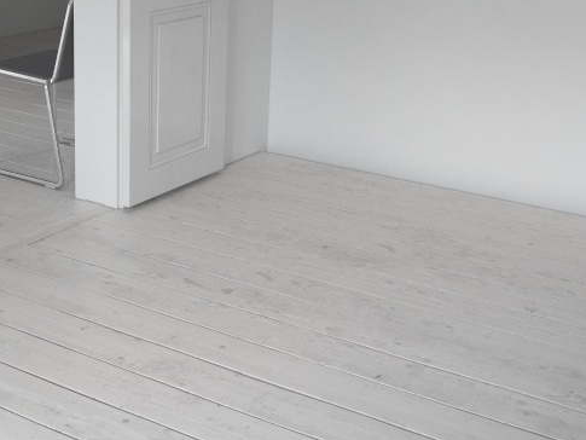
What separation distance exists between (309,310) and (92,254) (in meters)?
0.84

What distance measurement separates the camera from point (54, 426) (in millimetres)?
2642

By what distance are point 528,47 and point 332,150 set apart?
1.02 metres

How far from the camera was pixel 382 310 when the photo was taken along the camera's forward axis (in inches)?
134

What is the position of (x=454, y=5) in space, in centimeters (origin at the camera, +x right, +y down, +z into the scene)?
(67, -89, 445)

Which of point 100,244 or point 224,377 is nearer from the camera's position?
point 224,377

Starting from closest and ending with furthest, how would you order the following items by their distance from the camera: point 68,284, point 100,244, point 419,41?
point 68,284 < point 100,244 < point 419,41

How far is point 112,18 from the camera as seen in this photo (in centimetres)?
393

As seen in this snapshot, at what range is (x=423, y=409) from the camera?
284cm

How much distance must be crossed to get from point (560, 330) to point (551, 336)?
0.19ft

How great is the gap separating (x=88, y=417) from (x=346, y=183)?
2178mm

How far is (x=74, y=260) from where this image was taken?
3651 millimetres

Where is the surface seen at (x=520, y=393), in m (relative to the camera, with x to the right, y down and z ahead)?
(0.60, 0.46, 2.96)

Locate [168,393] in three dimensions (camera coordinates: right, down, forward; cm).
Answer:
(-33, 45, 283)

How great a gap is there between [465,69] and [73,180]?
67.3 inches

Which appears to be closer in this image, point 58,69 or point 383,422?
point 383,422

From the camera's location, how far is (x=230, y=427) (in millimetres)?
2695

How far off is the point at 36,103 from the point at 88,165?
1.71 meters

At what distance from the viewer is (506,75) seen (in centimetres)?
442

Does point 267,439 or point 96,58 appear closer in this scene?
point 267,439

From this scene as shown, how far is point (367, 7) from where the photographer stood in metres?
4.64

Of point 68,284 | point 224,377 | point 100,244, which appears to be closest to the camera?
point 224,377

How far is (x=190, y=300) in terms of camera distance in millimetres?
3397
